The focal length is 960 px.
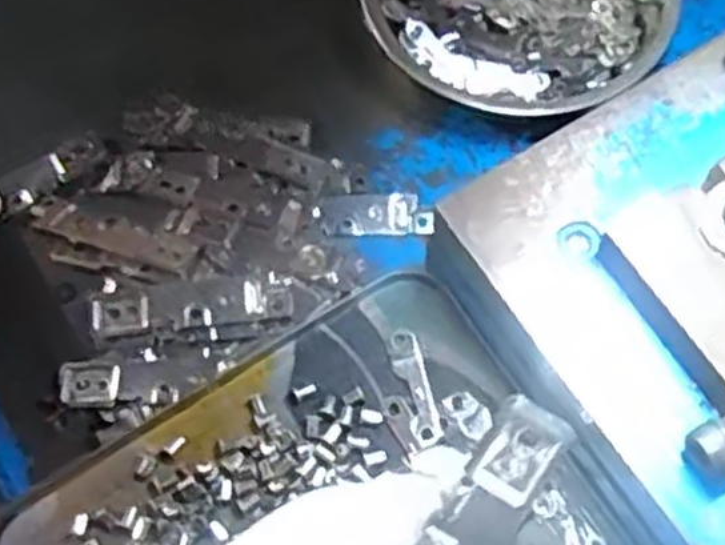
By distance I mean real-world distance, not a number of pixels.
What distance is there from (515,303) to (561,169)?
53 mm

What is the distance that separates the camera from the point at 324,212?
0.452 m

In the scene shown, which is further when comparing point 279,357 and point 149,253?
point 149,253

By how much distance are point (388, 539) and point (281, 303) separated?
0.186 metres

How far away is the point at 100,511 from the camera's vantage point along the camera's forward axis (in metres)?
0.354

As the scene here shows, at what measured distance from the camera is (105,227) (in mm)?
454

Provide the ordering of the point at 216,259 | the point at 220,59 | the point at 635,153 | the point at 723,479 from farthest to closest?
the point at 220,59, the point at 216,259, the point at 635,153, the point at 723,479

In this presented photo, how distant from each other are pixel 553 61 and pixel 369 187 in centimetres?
10.6

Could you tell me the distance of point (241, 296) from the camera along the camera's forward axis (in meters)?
0.420

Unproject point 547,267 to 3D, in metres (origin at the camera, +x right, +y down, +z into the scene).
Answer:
(0.065, -0.002, 0.337)

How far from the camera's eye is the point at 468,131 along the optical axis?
0.478m

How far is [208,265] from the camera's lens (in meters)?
0.434

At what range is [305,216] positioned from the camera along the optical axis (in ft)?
1.470

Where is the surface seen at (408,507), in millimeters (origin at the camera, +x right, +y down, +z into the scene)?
(12, 62, 255)

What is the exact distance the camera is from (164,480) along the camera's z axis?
0.364 meters

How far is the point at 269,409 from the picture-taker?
1.209ft

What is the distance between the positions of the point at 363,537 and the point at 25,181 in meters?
0.300

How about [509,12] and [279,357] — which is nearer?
[279,357]

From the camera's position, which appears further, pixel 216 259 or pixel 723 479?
pixel 216 259

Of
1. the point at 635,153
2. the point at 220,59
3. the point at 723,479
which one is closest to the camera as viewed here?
the point at 723,479

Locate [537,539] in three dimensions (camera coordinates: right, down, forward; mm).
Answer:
(46, 70, 250)

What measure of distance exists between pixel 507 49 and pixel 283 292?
0.160 metres

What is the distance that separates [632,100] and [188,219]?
20.9cm
